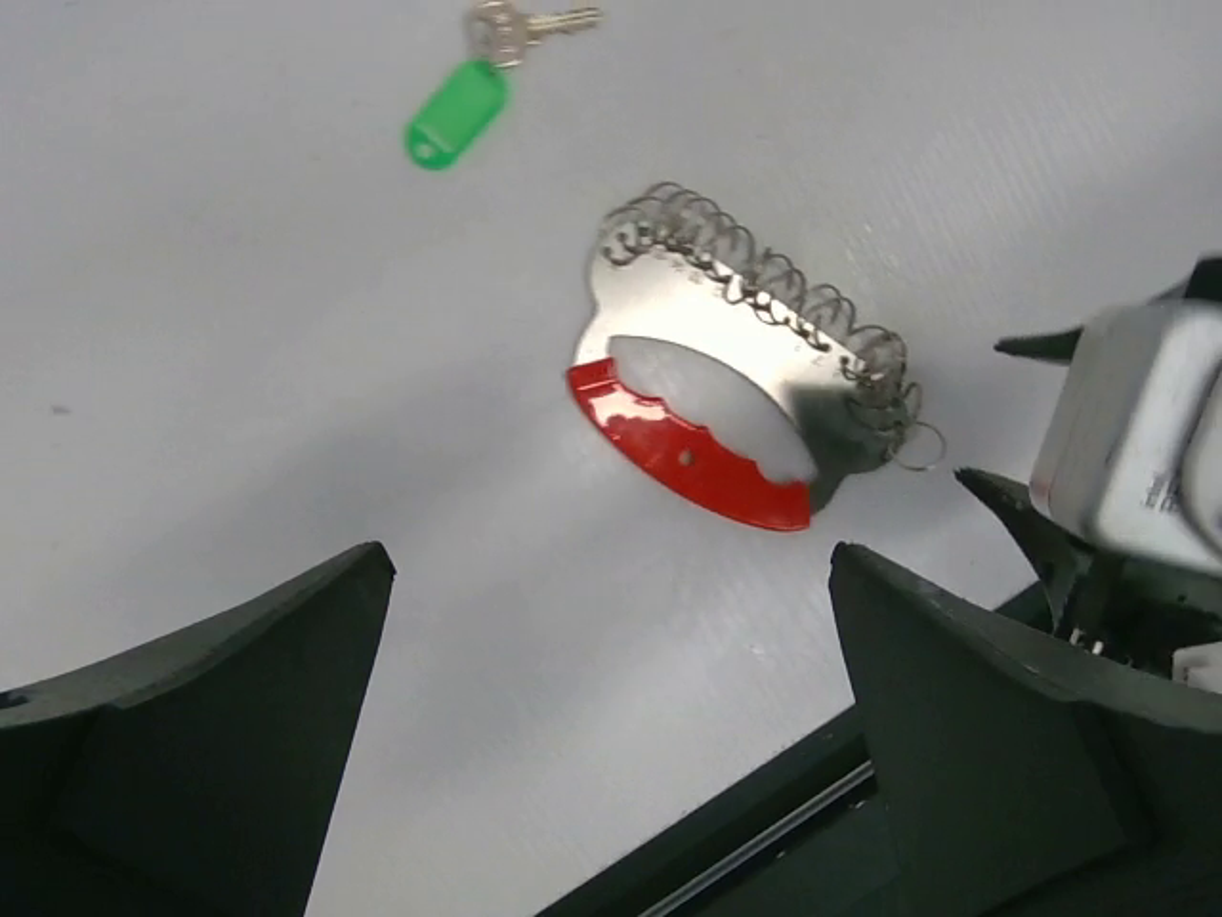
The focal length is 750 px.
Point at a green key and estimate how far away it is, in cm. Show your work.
Location: (472, 94)
Edge pixels: (415, 159), (497, 68)
Size in the image = √((497 - 415)² + (159 - 68)²) = 122 px
Real size ≈ 4.7 cm
Distance = focal length · real size / size in the image = 750 · 4.7 / 122 = 28.9 cm
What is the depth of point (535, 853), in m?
0.308
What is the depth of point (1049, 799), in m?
0.075
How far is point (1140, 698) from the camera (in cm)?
7.3
